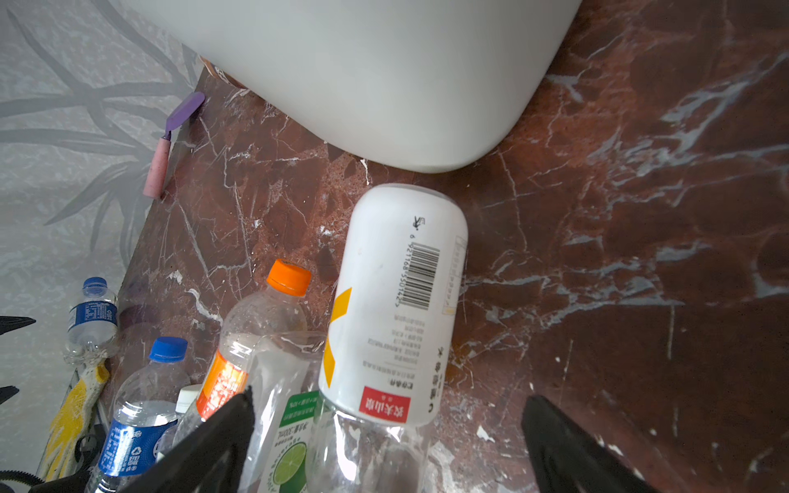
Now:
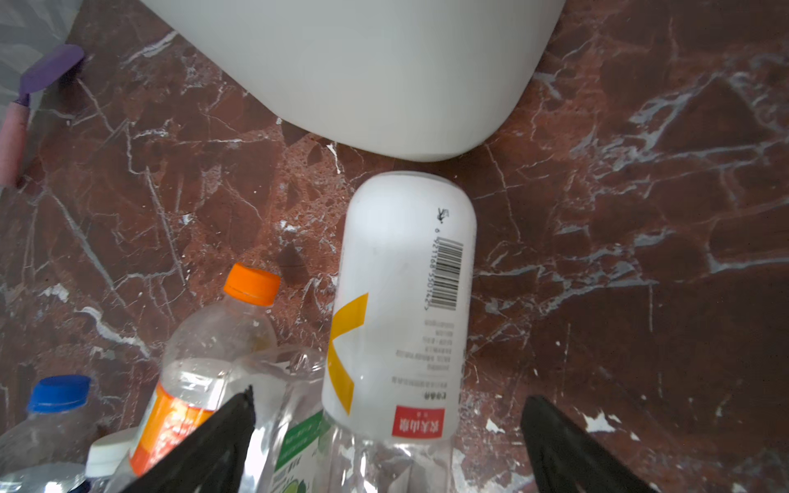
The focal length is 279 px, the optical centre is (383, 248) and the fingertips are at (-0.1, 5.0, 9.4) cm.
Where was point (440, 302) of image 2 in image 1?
[411, 301]
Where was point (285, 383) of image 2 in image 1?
[297, 360]
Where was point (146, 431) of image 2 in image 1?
[206, 383]
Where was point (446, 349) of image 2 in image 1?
[415, 344]
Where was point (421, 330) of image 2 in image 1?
[391, 323]
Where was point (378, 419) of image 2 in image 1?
[350, 395]
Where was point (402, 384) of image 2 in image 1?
[371, 368]
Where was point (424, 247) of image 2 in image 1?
[398, 250]
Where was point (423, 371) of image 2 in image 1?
[391, 360]
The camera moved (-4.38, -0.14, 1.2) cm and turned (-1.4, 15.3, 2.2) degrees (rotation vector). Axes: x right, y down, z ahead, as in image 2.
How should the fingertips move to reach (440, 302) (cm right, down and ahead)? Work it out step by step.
Match in image 1: (411, 301)
Lens distortion: small
With the camera's turn undone = (411, 301) rotated by (1.4, -15.3, -2.2) degrees = (338, 295)
Shift in x = 338 − 440 = -102 px
Pixels from centre = 338 − 383 = -45 px
Depth = (focal length × move right − pixels from centre × move ahead) / shift = (279 × (-4.38) − (-45) × 1.2) / (-102) = (-1222.02 − (-54)) / (-102) = -1168.02 / (-102) = 11.5 cm
Right of the camera = (x − centre x) × depth / focal length = (440 − 383) × 11.5 / 279 = 2.3 cm
Down from the camera = (y − centre y) × depth / focal length = (302 − 248) × 11.5 / 279 = 2.2 cm
From the fingertips = (right, down, depth) − fingertips = (2.3, 2.2, 11.5) − (-0.1, 5.0, 9.4) = (2.4, -2.8, 2.1) cm
Between the fingers? no
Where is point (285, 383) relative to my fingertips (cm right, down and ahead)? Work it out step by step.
Match in image 1: (297, 360)
Lens distortion: small
With the camera's turn undone = (297, 360) rotated by (1.4, -15.3, -2.2) degrees = (212, 371)
Shift in x = 212 − 285 = -73 px
Pixels from centre = 212 − 383 = -171 px
Depth = (focal length × move right − pixels from centre × move ahead) / shift = (279 × (-4.38) − (-171) × 1.2) / (-73) = (-1222.02 − (-205.2)) / (-73) = -1016.82 / (-73) = 13.9 cm
Right of the camera ≈ -4.9 cm
Down from the camera ≈ 6.4 cm
From the fingertips = (right, down, depth) − fingertips = (-4.9, 6.4, 13.9) − (-0.1, 5.0, 9.4) = (-4.8, 1.4, 4.5) cm
Between the fingers? no
